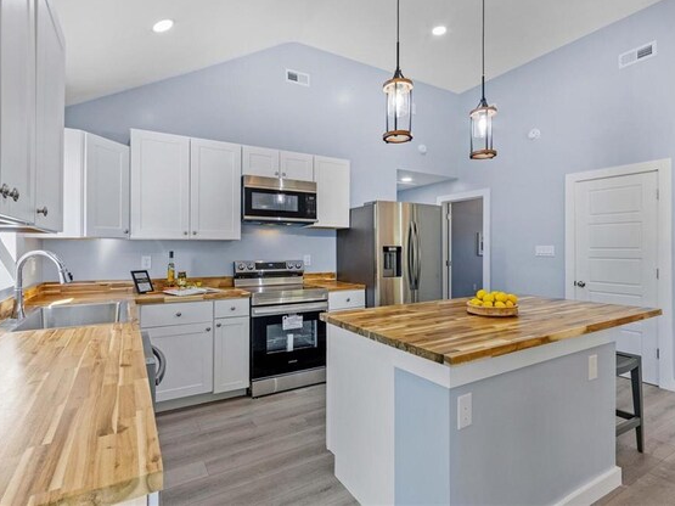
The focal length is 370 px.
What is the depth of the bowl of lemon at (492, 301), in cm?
208.4
